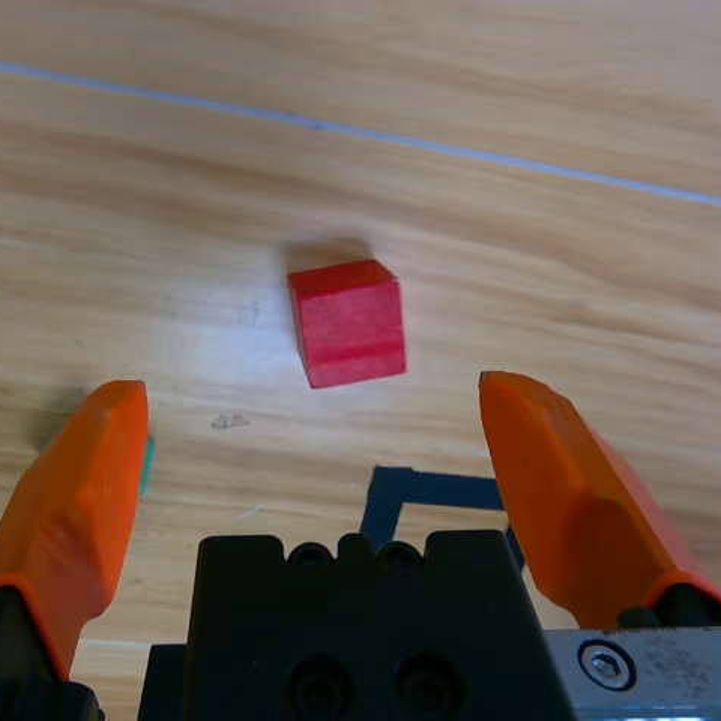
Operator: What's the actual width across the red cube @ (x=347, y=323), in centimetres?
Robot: That'd be about 4.2 cm.
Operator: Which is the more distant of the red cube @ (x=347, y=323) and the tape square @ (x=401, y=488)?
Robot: The tape square is further away.
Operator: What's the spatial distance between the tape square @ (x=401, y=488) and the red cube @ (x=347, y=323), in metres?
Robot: 0.117 m or so.
